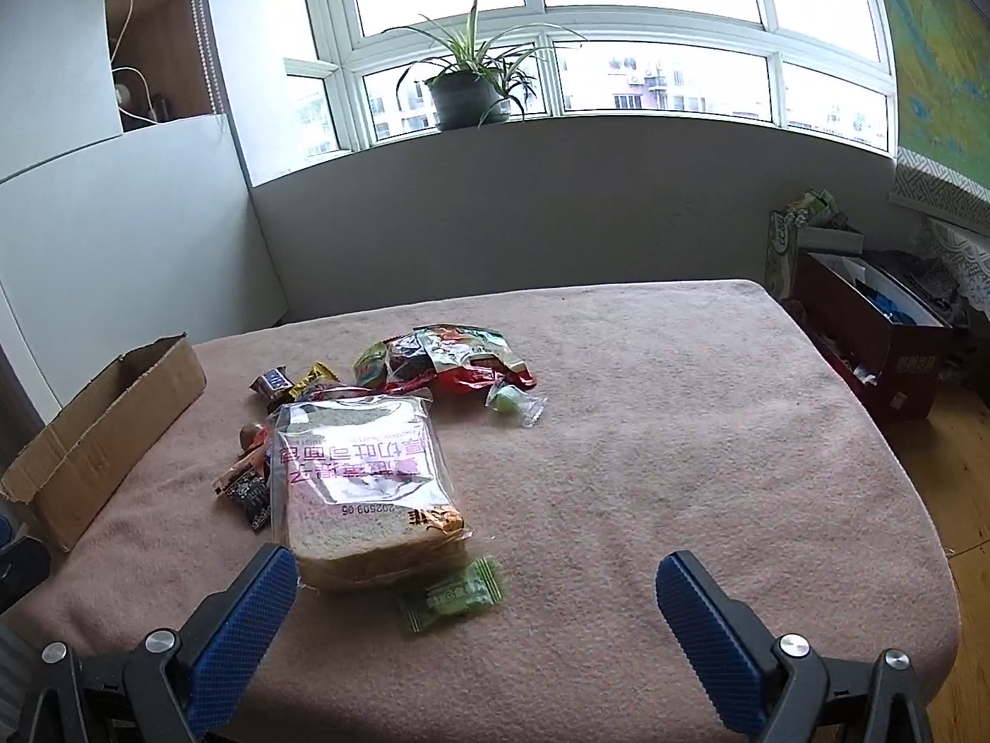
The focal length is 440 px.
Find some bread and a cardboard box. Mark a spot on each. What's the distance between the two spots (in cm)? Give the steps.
Bread: pixel (371, 514), depth ≈ 18.0 cm
Cardboard box: pixel (143, 386), depth ≈ 32.3 cm
Difference across the image ≈ 27.6 cm
Depth difference = 32.3 - 18.0 = 14.3 cm
Total distance = sqrt(difference across the image^2 + depth difference^2) = sqrt(27.6^2 + 14.3^2) = 31.1 cm
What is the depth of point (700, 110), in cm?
108.9
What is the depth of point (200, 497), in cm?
26.9
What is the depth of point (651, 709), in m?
0.129
